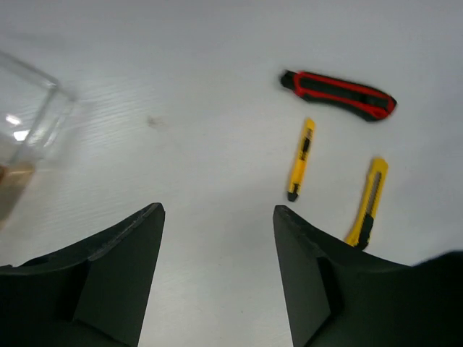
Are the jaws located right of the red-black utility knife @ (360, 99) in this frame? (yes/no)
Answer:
no
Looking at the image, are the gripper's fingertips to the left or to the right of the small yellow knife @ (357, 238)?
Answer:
left
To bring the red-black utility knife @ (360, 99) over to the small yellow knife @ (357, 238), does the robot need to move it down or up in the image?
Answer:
down
